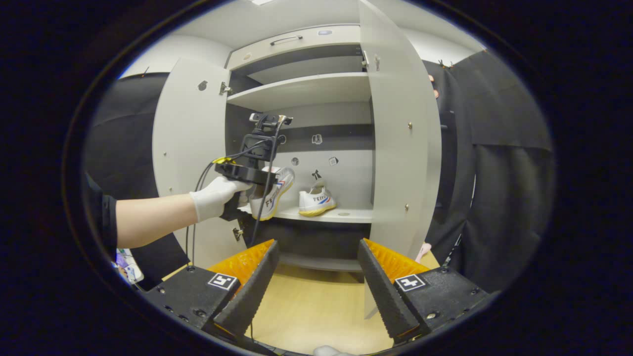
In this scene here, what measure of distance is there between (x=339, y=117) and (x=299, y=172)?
1.083 ft

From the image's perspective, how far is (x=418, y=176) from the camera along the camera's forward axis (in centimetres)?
13.8

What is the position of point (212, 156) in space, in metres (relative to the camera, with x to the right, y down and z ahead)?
(-0.317, -0.085, 0.397)

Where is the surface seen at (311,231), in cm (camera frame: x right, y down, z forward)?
(-3.1, 25.4, 68.9)

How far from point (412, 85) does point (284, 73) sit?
624 mm

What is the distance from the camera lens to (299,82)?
14.37 inches

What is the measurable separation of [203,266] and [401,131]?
0.591 m

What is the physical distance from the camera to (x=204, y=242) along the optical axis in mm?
345

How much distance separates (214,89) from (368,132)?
61.5 centimetres

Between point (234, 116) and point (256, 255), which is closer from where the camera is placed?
point (256, 255)

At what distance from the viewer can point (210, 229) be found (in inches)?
14.83

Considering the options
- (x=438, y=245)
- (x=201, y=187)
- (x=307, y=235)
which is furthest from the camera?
(x=438, y=245)

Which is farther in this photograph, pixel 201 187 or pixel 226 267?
pixel 201 187

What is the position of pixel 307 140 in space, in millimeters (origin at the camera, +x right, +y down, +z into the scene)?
(-47, -206, 674)

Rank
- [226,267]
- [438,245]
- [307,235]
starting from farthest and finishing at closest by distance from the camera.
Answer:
[438,245] → [307,235] → [226,267]

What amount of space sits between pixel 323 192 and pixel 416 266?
0.391 m

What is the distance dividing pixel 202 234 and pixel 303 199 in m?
0.328

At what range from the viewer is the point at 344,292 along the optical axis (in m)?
0.414

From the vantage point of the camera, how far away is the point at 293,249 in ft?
1.776

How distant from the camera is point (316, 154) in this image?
678mm

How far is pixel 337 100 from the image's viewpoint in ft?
1.838

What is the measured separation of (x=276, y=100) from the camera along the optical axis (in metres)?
0.512

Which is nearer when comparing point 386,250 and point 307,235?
point 386,250
